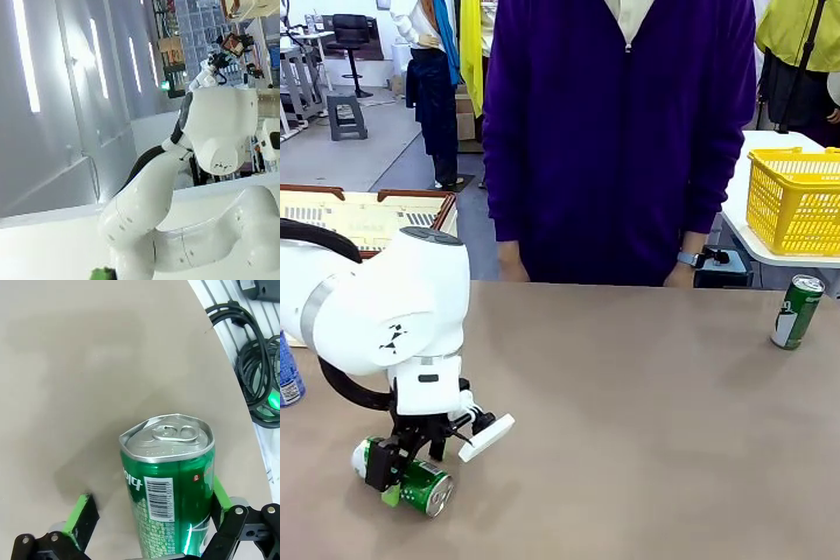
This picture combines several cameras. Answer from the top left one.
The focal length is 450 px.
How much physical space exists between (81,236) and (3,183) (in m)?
0.778

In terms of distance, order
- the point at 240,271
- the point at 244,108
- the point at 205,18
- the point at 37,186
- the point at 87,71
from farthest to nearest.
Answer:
the point at 205,18 > the point at 87,71 > the point at 37,186 > the point at 240,271 > the point at 244,108

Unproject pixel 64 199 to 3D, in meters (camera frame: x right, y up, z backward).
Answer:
(-0.568, -0.440, -3.324)

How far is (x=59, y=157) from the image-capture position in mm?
3362

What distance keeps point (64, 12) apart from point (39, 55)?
802 millimetres

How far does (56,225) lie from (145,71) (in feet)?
15.010

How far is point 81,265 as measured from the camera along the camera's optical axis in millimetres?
1994

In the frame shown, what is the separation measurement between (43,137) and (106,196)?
4.210 ft

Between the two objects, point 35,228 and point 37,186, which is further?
point 37,186

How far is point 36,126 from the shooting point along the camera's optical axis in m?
3.094

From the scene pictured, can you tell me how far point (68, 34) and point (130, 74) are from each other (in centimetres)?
192.8

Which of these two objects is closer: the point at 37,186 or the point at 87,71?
the point at 37,186

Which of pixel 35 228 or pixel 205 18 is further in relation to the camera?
pixel 205 18

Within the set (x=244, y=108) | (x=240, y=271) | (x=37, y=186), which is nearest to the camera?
(x=244, y=108)

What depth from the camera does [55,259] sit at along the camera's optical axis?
2014mm

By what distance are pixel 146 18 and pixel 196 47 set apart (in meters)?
0.937

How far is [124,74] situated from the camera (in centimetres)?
554.8

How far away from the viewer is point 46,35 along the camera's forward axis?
3.459 metres

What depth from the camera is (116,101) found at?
5188mm

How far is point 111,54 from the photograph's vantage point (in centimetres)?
516.6

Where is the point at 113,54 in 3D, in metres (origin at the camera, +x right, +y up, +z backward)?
(-0.316, 0.994, -5.215)

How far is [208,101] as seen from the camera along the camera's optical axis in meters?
0.714

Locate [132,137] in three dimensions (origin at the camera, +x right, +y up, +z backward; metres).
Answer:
(-0.095, 0.030, -5.534)
